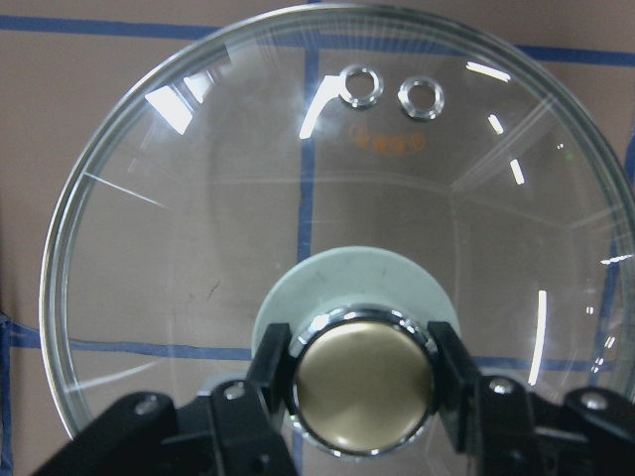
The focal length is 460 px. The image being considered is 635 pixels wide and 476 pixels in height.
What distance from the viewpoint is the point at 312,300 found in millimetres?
150

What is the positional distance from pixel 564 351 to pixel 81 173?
0.340m

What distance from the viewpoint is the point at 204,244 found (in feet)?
1.160

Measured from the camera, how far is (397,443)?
13.2cm

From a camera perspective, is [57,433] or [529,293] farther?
[57,433]

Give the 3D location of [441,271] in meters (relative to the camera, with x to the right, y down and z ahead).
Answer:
(0.088, 0.027, 0.355)

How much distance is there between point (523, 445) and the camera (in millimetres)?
82

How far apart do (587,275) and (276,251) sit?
0.229 meters

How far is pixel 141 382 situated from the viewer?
14.68 inches

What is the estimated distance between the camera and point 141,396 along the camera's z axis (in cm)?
10.7

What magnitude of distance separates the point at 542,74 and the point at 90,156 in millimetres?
181

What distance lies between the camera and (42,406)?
1.231 ft

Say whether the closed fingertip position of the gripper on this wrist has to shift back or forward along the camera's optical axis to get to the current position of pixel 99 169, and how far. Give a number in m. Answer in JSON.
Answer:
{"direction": "forward", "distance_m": 0.026}

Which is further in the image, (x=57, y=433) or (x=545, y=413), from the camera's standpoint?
(x=57, y=433)

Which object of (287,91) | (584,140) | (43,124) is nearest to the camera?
(584,140)

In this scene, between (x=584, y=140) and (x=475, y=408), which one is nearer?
(x=475, y=408)

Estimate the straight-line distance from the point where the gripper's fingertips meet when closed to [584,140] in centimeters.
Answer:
12.6

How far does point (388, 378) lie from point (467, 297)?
9.56 inches

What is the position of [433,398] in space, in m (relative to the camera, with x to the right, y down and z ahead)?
(0.031, 0.046, 0.133)

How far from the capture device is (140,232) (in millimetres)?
351

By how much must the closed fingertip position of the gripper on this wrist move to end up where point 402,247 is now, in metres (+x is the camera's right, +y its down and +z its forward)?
(0.047, -0.030, 0.194)

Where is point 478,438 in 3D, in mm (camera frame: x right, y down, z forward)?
(28, 37, 85)

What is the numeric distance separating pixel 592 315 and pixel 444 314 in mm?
247

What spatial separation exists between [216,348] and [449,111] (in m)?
0.248

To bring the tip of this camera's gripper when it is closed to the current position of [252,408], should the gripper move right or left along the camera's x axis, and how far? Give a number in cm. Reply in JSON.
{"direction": "left", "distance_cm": 2.8}

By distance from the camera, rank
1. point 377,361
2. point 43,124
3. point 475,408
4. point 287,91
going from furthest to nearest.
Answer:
point 43,124
point 287,91
point 377,361
point 475,408

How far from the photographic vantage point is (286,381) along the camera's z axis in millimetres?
134
